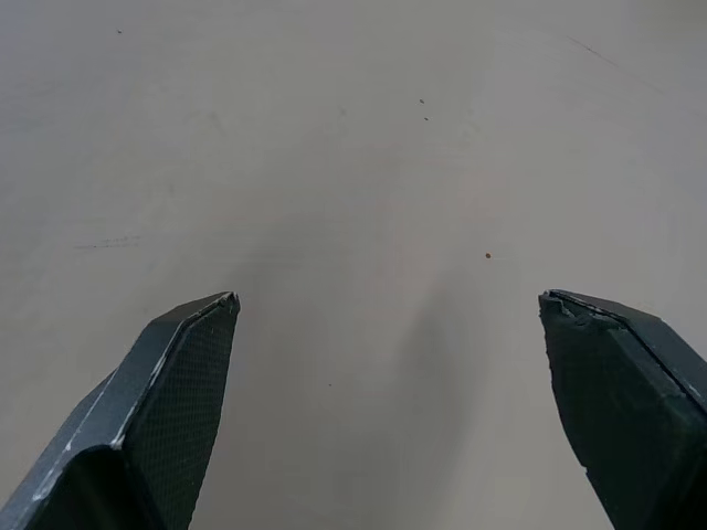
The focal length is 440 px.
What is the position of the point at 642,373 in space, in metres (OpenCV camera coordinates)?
(0.044, 0.016, 0.064)

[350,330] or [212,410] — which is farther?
[350,330]

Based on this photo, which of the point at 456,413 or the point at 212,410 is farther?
the point at 456,413

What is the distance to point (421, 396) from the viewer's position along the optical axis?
0.138m

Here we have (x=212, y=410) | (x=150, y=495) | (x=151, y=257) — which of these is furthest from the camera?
(x=151, y=257)

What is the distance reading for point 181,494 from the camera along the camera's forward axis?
68 mm

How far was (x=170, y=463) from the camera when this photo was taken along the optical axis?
0.065 meters

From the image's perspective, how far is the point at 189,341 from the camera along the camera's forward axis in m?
0.073

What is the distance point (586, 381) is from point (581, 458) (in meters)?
0.015

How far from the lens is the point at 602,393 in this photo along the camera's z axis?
0.073m

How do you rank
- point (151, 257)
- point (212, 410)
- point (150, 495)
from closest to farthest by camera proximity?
1. point (150, 495)
2. point (212, 410)
3. point (151, 257)

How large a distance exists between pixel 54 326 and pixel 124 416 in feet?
0.252

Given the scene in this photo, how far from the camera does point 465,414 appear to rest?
0.137 m

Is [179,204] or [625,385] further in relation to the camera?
[179,204]

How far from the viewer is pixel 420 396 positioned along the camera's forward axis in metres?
0.138

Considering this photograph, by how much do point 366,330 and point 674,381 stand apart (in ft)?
0.303

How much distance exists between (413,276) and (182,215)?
0.084 m

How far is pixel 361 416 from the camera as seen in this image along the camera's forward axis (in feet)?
0.422

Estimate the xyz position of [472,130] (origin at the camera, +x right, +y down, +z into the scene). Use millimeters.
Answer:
(62, -66, 211)

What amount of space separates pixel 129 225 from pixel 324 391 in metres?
0.081

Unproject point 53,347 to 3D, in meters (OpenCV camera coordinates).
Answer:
(-0.078, 0.022, 0.114)

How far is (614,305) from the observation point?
0.081 metres

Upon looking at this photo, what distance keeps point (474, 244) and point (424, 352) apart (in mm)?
54
